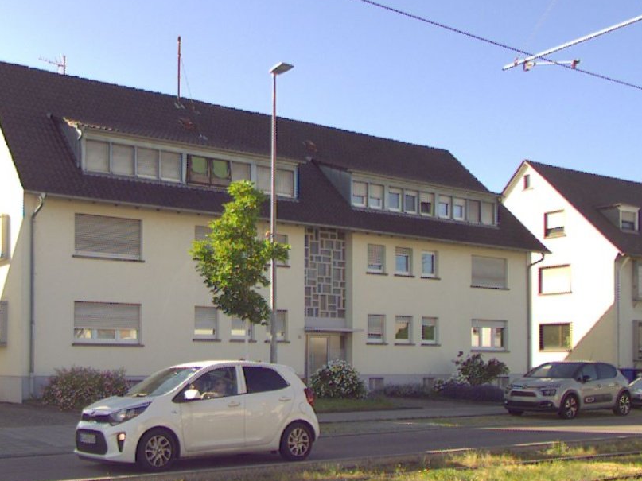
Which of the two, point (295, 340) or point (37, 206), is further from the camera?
point (295, 340)

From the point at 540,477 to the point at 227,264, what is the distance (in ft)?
24.8

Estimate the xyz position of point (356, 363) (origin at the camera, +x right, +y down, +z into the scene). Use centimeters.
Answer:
(129, 457, 3077)

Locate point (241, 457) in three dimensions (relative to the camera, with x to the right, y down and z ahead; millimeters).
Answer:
(-1147, 3037, 11257)

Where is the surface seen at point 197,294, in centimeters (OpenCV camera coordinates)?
(-414, 170, 2624)

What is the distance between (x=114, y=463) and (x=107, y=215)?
15.1 m

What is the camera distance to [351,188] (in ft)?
105

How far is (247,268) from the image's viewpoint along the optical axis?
638 inches

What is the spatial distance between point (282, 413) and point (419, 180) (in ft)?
77.6

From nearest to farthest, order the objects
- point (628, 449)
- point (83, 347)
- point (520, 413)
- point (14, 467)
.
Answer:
point (14, 467) < point (628, 449) < point (520, 413) < point (83, 347)

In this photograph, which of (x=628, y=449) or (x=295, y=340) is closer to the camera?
(x=628, y=449)

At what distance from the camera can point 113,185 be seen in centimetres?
2425

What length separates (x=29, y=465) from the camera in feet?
33.2

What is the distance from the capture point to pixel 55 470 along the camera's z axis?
9.56 m

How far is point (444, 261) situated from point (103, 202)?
52.0 ft

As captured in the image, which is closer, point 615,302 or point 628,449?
point 628,449

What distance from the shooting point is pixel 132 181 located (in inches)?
985

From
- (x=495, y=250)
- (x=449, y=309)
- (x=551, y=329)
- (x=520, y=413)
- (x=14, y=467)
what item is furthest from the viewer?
(x=551, y=329)

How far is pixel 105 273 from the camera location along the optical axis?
2404 centimetres

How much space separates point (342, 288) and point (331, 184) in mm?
4066

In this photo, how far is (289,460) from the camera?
33.2 ft

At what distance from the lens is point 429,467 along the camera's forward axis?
9888mm

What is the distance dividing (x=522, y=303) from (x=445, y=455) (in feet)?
88.7
